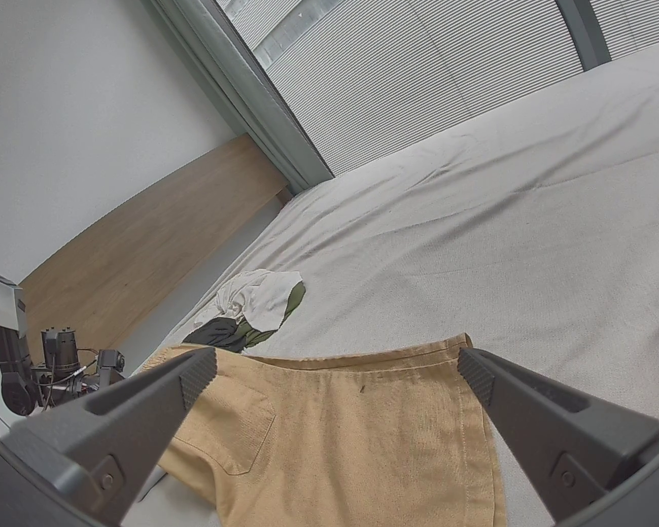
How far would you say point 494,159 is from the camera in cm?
49.6

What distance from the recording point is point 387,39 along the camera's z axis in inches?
33.31

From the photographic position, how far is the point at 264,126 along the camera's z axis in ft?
4.030

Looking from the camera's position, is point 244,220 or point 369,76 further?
point 244,220

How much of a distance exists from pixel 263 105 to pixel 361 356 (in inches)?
50.47

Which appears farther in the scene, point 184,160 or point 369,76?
point 184,160

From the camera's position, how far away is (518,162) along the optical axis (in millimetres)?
426

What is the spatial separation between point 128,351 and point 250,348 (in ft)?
2.167

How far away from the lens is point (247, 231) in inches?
50.91

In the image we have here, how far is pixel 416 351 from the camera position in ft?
0.929

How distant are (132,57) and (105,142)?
1.792 ft

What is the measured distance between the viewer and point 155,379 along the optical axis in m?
0.066

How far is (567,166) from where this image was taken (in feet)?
1.064

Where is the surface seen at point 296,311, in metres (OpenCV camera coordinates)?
(-0.068, 0.099, 0.539)

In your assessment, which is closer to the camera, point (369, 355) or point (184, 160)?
point (369, 355)

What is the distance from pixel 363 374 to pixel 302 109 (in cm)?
133.7

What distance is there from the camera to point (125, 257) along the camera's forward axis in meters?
0.838

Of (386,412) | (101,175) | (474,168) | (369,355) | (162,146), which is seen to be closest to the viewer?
(386,412)

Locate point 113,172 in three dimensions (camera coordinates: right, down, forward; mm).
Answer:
(-933, -352, 887)

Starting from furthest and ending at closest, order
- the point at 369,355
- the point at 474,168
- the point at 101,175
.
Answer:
the point at 101,175
the point at 474,168
the point at 369,355

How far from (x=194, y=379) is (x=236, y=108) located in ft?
4.890

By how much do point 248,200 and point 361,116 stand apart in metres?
0.703

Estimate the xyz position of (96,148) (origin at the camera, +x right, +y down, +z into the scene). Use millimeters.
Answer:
(-1013, -448, 824)
